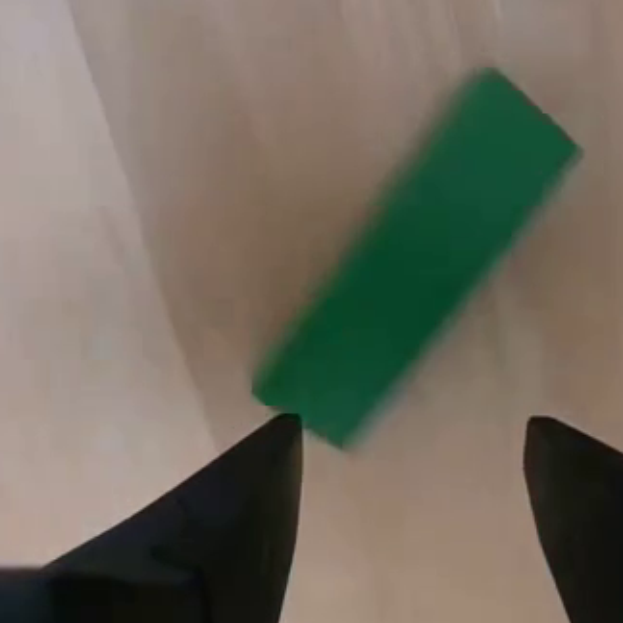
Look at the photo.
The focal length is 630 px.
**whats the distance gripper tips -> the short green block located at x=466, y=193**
Distance is 1.9 inches.

